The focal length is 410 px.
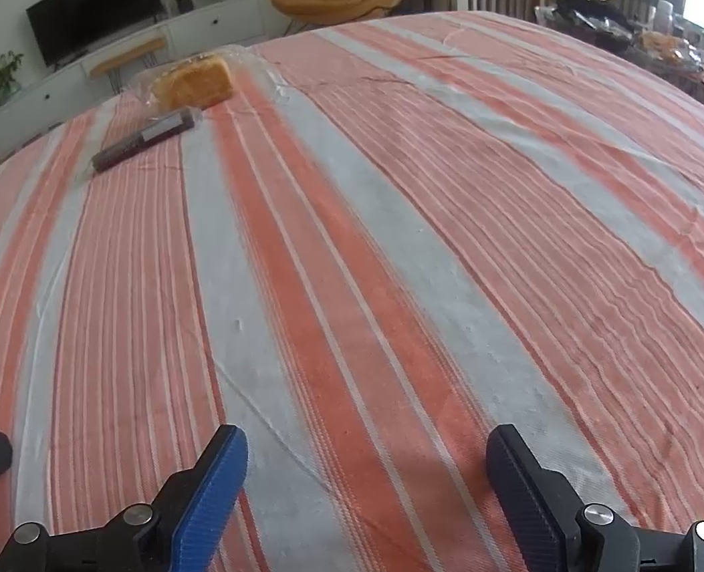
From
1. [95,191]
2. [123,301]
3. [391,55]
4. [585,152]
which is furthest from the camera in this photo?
[391,55]

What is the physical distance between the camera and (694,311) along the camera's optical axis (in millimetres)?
137

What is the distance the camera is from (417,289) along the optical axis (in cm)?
16.3

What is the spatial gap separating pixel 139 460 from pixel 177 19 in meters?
2.782

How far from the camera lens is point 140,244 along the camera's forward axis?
21.0 centimetres

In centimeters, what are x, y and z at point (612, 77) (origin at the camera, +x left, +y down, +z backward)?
(-27.1, -23.0, -33.4)

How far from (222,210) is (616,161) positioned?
24.3 centimetres

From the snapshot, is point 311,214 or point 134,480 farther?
point 311,214

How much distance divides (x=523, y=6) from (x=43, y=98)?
9.197 feet

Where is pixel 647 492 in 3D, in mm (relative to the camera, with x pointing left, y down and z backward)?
(-95, 64, -94)

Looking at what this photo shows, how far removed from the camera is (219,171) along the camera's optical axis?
0.249m

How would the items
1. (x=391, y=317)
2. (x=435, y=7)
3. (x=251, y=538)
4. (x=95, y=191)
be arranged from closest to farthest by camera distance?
(x=251, y=538) → (x=391, y=317) → (x=95, y=191) → (x=435, y=7)

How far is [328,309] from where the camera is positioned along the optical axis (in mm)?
161

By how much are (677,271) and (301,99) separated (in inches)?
11.47

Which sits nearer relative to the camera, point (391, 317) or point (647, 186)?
point (391, 317)

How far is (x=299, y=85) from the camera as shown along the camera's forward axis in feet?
1.117

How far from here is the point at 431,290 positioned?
0.531 ft

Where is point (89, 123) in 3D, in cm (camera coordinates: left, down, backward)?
(32.0, -20.7, -40.4)

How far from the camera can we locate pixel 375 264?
0.174m

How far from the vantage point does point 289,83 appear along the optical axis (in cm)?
34.8

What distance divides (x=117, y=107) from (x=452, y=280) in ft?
1.542

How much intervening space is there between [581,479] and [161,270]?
0.200 meters

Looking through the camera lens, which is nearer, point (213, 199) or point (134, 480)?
point (134, 480)
